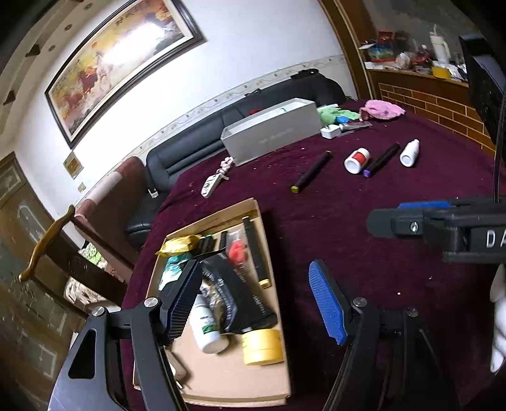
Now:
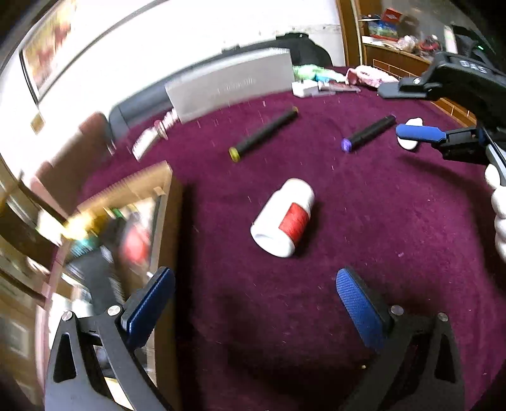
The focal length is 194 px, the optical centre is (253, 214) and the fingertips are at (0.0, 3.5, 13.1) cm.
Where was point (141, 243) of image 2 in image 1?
[242, 252]
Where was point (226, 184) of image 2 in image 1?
[293, 209]
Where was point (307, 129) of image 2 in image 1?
[339, 165]
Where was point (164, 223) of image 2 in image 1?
[266, 234]
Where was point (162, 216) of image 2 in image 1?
[262, 231]
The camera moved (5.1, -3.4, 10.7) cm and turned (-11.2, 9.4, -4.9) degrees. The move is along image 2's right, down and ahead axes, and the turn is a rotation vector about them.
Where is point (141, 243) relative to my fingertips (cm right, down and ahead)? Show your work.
Same point in image 1: (242, 252)
Lens distortion: too large to triangulate
Depth by eye ~ 17.9 cm
Right of the camera ~ -11.7 cm
Down from the camera ~ 3.1 cm
From the fingertips = (right, down, depth) - fingertips = (-11.7, 3.1, 17.9) - (0.0, 3.5, 13.1) = (-11.7, -0.4, 4.8) cm
Between the fingers? no
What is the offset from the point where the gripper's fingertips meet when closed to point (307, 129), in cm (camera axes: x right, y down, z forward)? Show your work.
Same point in image 1: (339, 165)
Lens distortion: too large to triangulate
Depth by eye ~ 25.5 cm
Right of the camera ~ 8.0 cm
Down from the camera ~ -12.3 cm
From the fingertips = (right, down, depth) - fingertips = (8.0, -12.3, 25.5) - (0.0, 3.5, 13.1) = (8.0, -15.8, 12.4) cm
Between the fingers? no
